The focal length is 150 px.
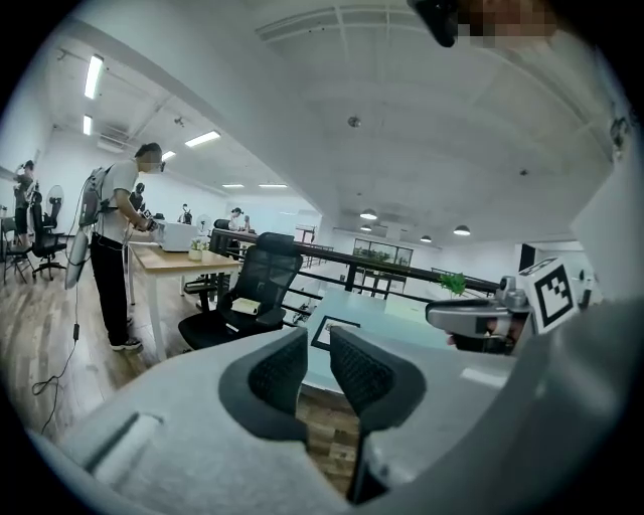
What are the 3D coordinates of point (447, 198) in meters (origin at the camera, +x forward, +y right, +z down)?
(3.812, 3.970, -1.750)

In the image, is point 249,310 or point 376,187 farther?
point 376,187

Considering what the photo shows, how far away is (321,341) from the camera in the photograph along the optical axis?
42.6 centimetres

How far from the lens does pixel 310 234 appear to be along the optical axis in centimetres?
565.6

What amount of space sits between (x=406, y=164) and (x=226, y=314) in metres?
4.415

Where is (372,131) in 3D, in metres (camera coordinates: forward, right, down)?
(2.482, 1.044, -2.484)

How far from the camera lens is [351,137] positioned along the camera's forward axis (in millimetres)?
2782

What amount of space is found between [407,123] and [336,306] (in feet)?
10.895

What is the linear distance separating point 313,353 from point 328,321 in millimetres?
202

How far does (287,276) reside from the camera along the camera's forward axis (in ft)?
3.661

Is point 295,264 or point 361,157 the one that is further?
point 361,157

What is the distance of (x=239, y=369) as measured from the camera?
5.4cm

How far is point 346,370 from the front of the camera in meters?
0.081

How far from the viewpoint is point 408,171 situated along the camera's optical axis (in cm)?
336.3

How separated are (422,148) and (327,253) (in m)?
3.354

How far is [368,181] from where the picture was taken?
425.2cm

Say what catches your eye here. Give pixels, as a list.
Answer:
- person [114, 241]

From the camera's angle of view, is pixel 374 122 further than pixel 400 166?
No
